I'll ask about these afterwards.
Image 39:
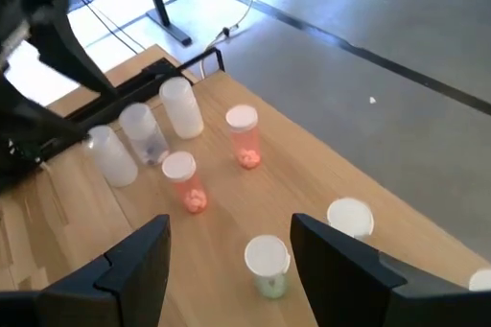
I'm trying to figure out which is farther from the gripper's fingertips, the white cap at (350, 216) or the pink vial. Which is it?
The pink vial

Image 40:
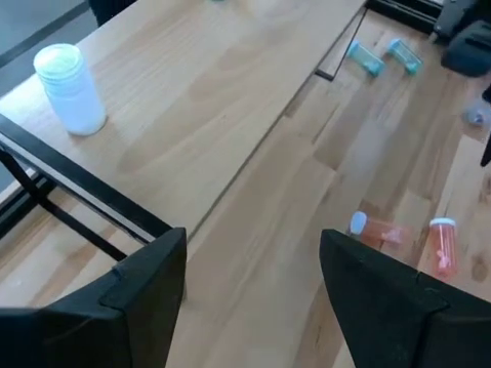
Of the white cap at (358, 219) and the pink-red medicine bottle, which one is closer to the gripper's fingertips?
The white cap

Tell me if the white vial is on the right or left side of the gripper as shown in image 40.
Left

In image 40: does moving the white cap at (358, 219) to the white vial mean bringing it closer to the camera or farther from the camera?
Closer

